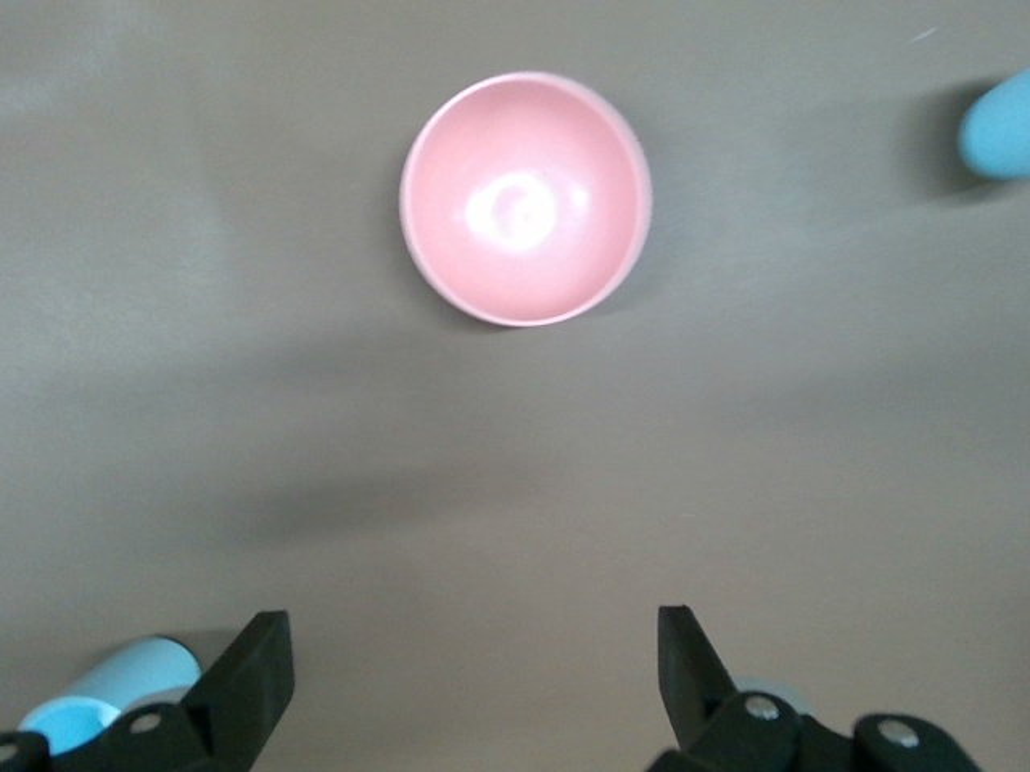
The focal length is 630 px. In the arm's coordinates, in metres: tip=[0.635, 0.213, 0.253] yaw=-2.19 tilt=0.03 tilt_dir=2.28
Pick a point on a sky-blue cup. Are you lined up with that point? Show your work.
Sky-blue cup: pixel (105, 690)
Going straight down, the gripper lands at: (501, 421)
Error right in the image ≈ -0.236 m
Error up in the image ≈ -0.148 m
Image right, in the arm's axes = (cos(yaw), sin(yaw)) = (cos(-2.19), sin(-2.19)) = (-0.580, -0.814)
Image up, in the arm's axes = (-sin(yaw), cos(yaw)) = (0.814, -0.580)
Move = error right · image right + error up · image up = -0.236 · (-0.580, -0.814) + (-0.148) · (0.814, -0.580) = (0.016, 0.278) m
Goal = tip + move = (0.635, 0.213) + (0.016, 0.278) = (0.651, 0.491) m
Length of the move = √(0.016² + 0.278²) = 0.278 m
Lined up (within 0.02 m)? 0.278 ≥ 0.02, so no
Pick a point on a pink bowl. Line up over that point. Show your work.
Pink bowl: pixel (525, 198)
Going straight down, the gripper lands at: (501, 421)
Error right in the image ≈ 0.017 m
Error up in the image ≈ 0.142 m
Image right, in the arm's axes = (cos(yaw), sin(yaw)) = (cos(-2.19), sin(-2.19)) = (-0.580, -0.814)
Image up, in the arm's axes = (-sin(yaw), cos(yaw)) = (0.814, -0.580)
Move = error right · image right + error up · image up = 0.017 · (-0.580, -0.814) + 0.142 · (0.814, -0.580) = (0.106, -0.096) m
Goal = tip + move = (0.635, 0.213) + (0.106, -0.096) = (0.741, 0.117) m
Length of the move = √(0.106² + (-0.096)²) = 0.143 m
Already lined up (within 0.02 m)? 0.143 ≥ 0.02, so no
